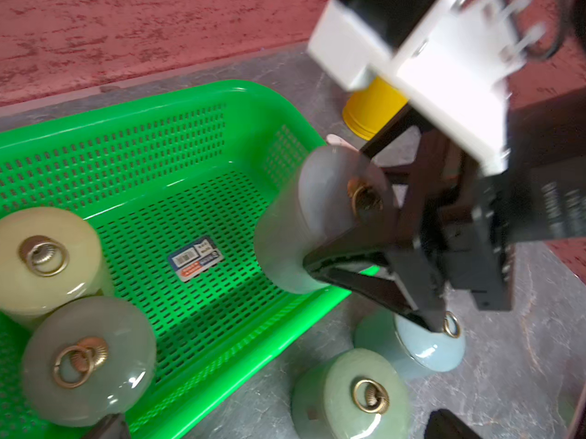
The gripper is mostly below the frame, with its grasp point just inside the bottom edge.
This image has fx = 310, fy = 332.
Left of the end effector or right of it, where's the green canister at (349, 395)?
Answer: Right, that's it.
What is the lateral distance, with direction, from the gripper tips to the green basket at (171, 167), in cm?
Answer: 12.9 cm left to line up with the green basket at (171, 167).
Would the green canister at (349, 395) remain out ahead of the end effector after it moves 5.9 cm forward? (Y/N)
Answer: Y
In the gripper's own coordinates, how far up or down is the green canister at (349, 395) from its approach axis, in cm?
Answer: The gripper's vertical error to the green canister at (349, 395), expressed in its own frame, is 12.2 cm down.
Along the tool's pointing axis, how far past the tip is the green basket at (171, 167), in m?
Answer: 0.319 m from the fingertips.
